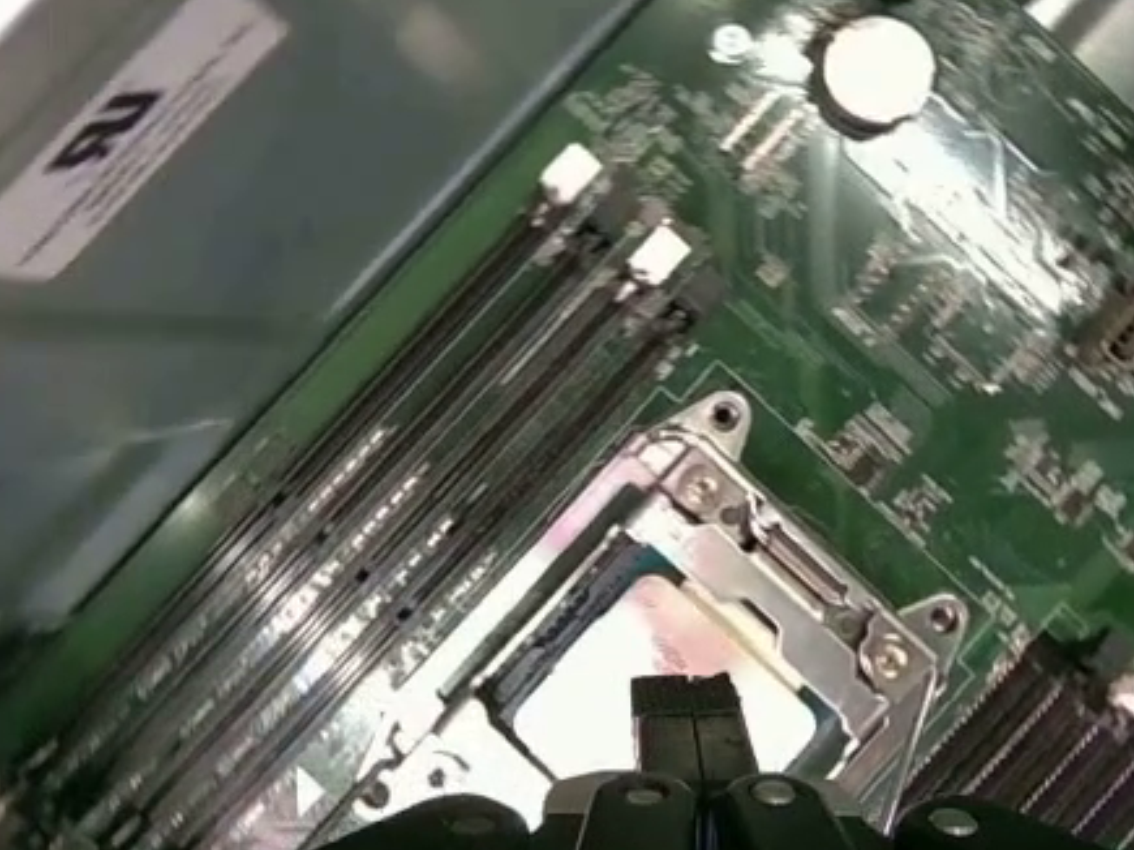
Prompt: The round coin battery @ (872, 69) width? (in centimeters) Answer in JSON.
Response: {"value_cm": 2.1}

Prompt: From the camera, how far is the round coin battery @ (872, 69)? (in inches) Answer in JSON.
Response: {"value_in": 7.5}

